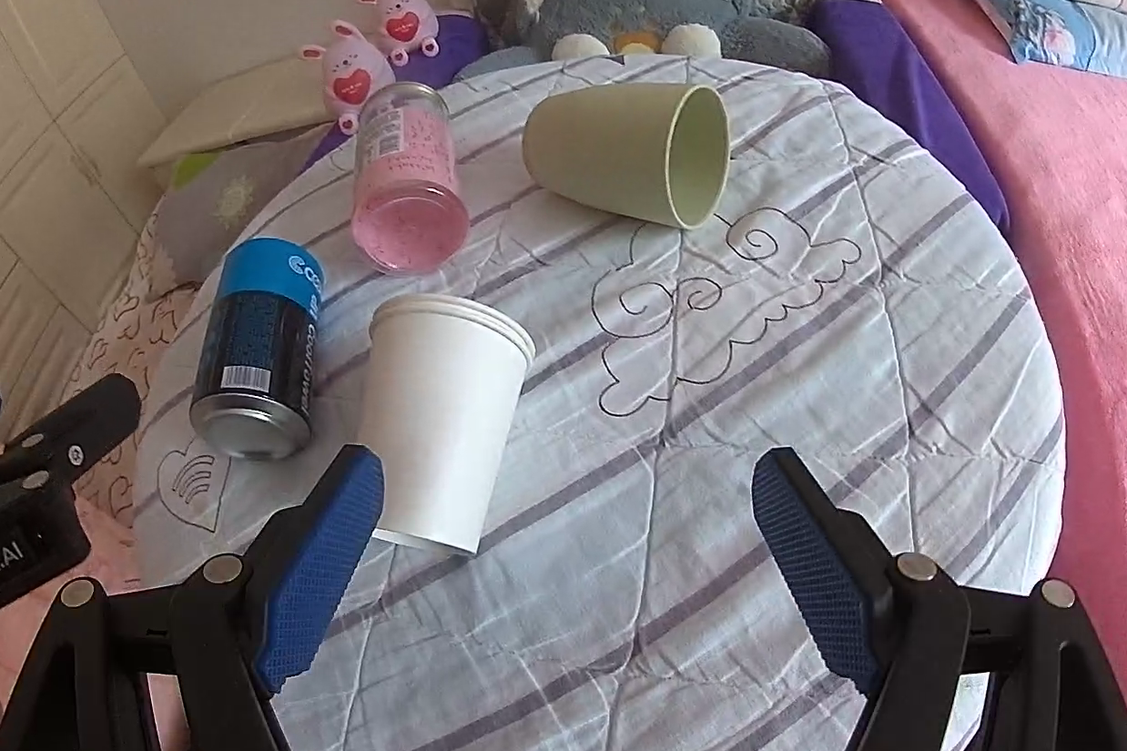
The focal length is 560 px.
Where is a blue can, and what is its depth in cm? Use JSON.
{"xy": [254, 373], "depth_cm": 23.8}
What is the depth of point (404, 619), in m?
0.205
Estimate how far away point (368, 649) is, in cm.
19.7
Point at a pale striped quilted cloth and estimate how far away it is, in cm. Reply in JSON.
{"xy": [613, 685], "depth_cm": 17.4}
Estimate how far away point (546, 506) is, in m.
0.227
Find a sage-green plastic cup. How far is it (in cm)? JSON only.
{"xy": [644, 151], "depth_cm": 26.8}
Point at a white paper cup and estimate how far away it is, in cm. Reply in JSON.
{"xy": [446, 365], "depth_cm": 21.3}
